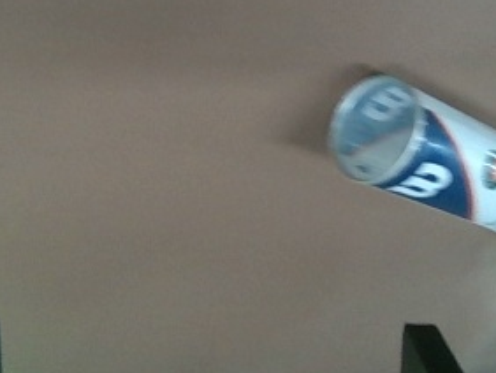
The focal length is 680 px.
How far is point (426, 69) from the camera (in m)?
0.496
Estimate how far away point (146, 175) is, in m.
0.479
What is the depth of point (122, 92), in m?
0.427
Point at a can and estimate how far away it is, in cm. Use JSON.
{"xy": [449, 160], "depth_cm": 45.9}
